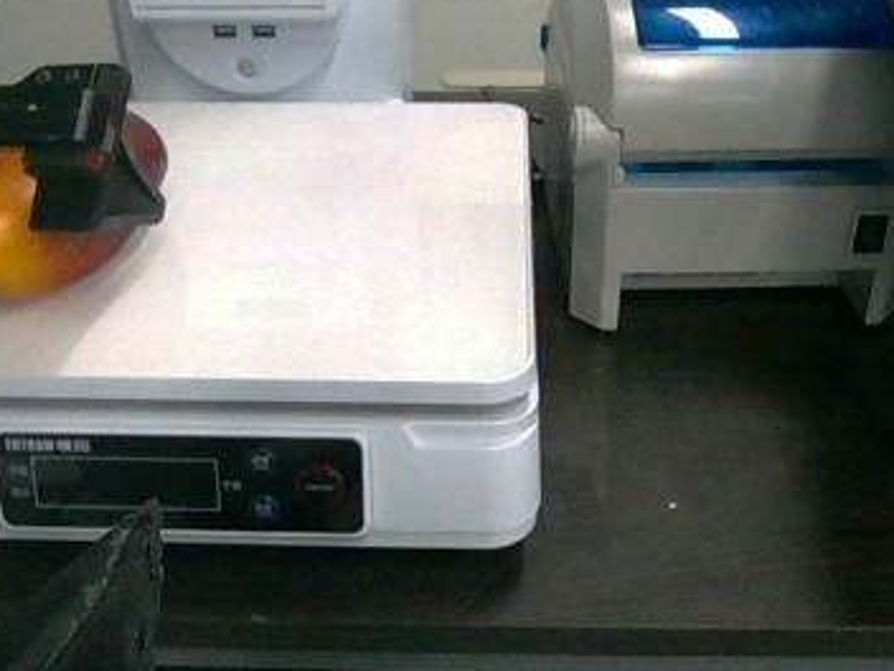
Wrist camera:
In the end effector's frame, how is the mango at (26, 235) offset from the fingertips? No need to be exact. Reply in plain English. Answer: Go 177 millimetres to the left, 93 millimetres down and 256 millimetres forward.
